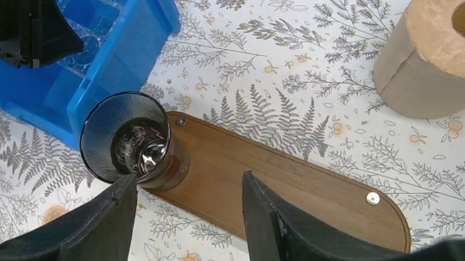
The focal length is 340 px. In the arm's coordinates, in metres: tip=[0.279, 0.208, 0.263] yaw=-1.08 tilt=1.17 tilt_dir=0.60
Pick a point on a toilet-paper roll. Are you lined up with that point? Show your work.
Toilet-paper roll: pixel (424, 59)
Spot straight below the gripper: (244, 217)
Offset right in the picture ≈ 0.163 m
Offset up in the picture ≈ 0.119 m
Picture right, in the arm's axes = (cos(yaw), sin(yaw)) = (cos(-1.08), sin(-1.08)) = (0.471, -0.882)
Picture up, in the arm's axes = (-sin(yaw), cos(yaw)) = (0.882, 0.471)
Move = offset right · picture right + offset up · picture up = 0.163 · (0.471, -0.882) + 0.119 · (0.882, 0.471) = (0.182, -0.088) m
New position = tip + move = (0.279, 0.208) + (0.182, -0.088) = (0.461, 0.120) m
Distance to move = √(0.182² + (-0.088)²) = 0.202 m
Lined up (within 0.02 m)? 0.202 ≥ 0.02, so no
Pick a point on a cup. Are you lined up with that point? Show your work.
Cup: pixel (125, 140)
Spot straight below the gripper: (244, 217)
Offset right in the picture ≈ -0.108 m
Offset up in the picture ≈ 0.071 m
Picture right, in the arm's axes = (cos(yaw), sin(yaw)) = (cos(-1.08), sin(-1.08)) = (0.471, -0.882)
Picture up, in the arm's axes = (-sin(yaw), cos(yaw)) = (0.882, 0.471)
Move = offset right · picture right + offset up · picture up = -0.108 · (0.471, -0.882) + 0.071 · (0.882, 0.471) = (0.012, 0.129) m
New position = tip + move = (0.279, 0.208) + (0.012, 0.129) = (0.291, 0.337) m
Distance to move = √(0.012² + 0.129²) = 0.130 m
Lined up (within 0.02 m)? 0.130 ≥ 0.02, so no
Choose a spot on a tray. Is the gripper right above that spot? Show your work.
Tray: pixel (296, 191)
Spot straight below the gripper: (244, 217)
Offset right in the picture ≈ 0.057 m
Offset up in the picture ≈ 0.024 m
Picture right, in the arm's axes = (cos(yaw), sin(yaw)) = (cos(-1.08), sin(-1.08)) = (0.471, -0.882)
Picture up, in the arm's axes = (-sin(yaw), cos(yaw)) = (0.882, 0.471)
Move = offset right · picture right + offset up · picture up = 0.057 · (0.471, -0.882) + 0.024 · (0.882, 0.471) = (0.048, -0.039) m
New position = tip + move = (0.279, 0.208) + (0.048, -0.039) = (0.327, 0.169) m
Distance to move = √(0.048² + (-0.039)²) = 0.062 m
Lined up (within 0.02 m)? 0.062 ≥ 0.02, so no
